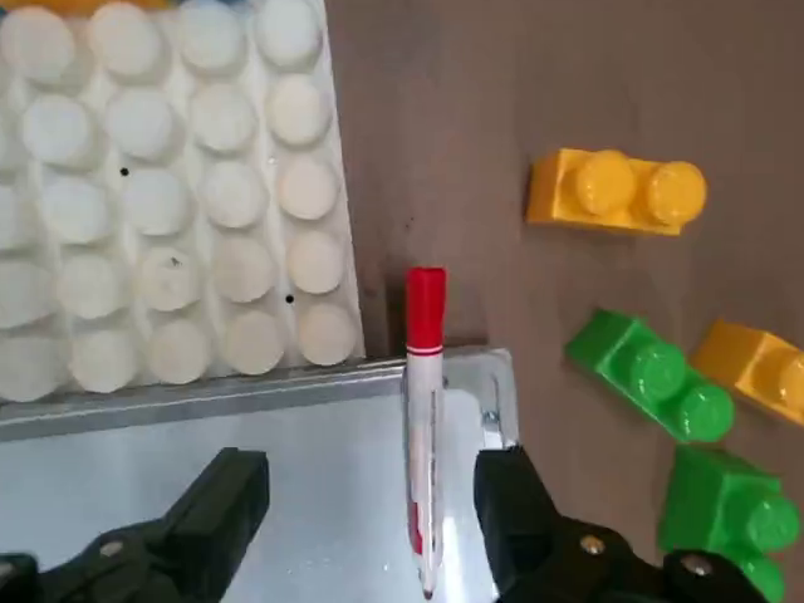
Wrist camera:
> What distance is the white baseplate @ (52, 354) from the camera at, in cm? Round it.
about 20 cm
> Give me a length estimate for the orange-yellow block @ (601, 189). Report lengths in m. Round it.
about 0.07 m
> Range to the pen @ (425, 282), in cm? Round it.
about 20 cm
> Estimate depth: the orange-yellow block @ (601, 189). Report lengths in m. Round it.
about 0.20 m
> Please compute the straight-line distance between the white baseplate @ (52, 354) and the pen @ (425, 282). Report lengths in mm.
about 159 mm
